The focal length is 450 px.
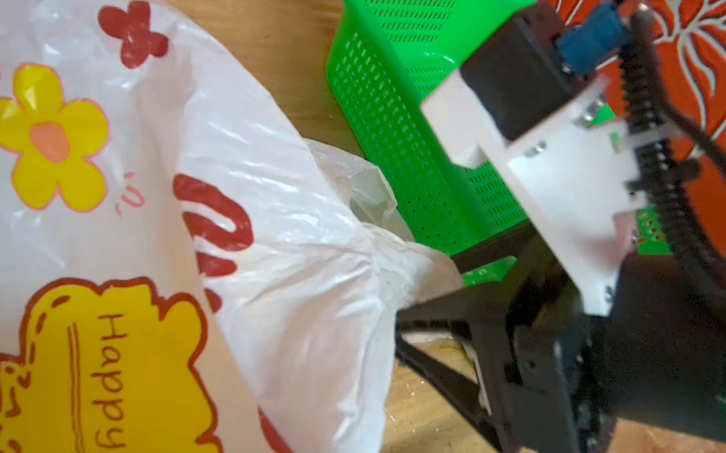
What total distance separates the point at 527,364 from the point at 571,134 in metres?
0.075

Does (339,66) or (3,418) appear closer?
(3,418)

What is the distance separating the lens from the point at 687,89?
1.981ft

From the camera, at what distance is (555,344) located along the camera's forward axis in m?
0.154

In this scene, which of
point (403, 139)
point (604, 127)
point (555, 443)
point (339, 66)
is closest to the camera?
point (604, 127)

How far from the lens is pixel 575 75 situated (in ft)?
0.424

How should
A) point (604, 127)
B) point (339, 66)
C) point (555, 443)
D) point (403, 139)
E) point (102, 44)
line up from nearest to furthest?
point (604, 127)
point (555, 443)
point (102, 44)
point (403, 139)
point (339, 66)

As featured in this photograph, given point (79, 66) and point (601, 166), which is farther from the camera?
point (79, 66)

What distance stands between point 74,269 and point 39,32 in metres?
0.100

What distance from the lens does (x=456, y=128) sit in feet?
0.479

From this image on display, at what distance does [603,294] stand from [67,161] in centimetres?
22.5

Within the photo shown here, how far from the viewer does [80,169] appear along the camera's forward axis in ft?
0.651

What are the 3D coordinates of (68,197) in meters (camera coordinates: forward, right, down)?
(0.199, -0.138, -0.013)

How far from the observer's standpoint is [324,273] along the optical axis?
0.132m

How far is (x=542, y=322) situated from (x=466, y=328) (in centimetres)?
3.0

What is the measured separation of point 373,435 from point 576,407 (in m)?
0.099

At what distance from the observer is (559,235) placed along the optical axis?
0.483ft

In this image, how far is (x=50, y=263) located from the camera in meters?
0.199

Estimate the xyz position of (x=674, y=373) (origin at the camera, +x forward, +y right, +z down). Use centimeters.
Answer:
(15.6, 10.3, 4.6)

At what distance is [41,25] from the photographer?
0.612 feet

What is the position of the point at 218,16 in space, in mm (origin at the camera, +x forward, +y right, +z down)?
(373, -123, -165)

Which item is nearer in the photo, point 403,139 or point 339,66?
point 403,139

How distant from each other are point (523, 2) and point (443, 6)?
0.082m
